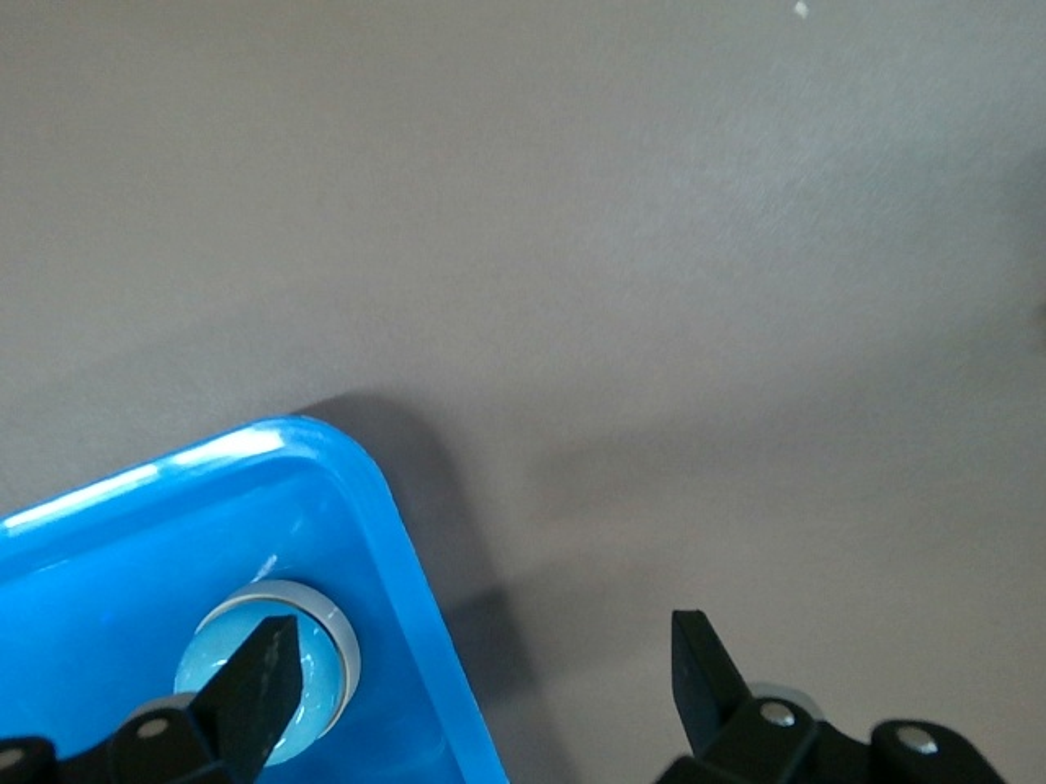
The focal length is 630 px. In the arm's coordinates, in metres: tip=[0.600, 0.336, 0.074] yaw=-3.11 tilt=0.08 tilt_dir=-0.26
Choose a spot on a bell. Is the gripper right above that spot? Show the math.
Bell: at (327, 647)
Where the gripper would land: (512, 532)
Offset right in the picture ≈ -0.066 m
Offset up in the picture ≈ -0.036 m
Picture right, in the arm's axes = (cos(yaw), sin(yaw)) = (cos(-3.11), sin(-3.11)) = (-1.000, -0.032)
Picture up, in the arm's axes = (-sin(yaw), cos(yaw)) = (0.032, -1.000)
Move = offset right × picture right + offset up × picture up = -0.066 × (-1.000, -0.032) + (-0.036) × (0.032, -1.000) = (0.065, 0.038) m
New position = tip + move = (0.600, 0.336) + (0.065, 0.038) = (0.665, 0.374) m
Distance to move = √(0.065² + 0.038²) = 0.075 m
Lined up (within 0.02 m)? 0.075 ≥ 0.02, so no
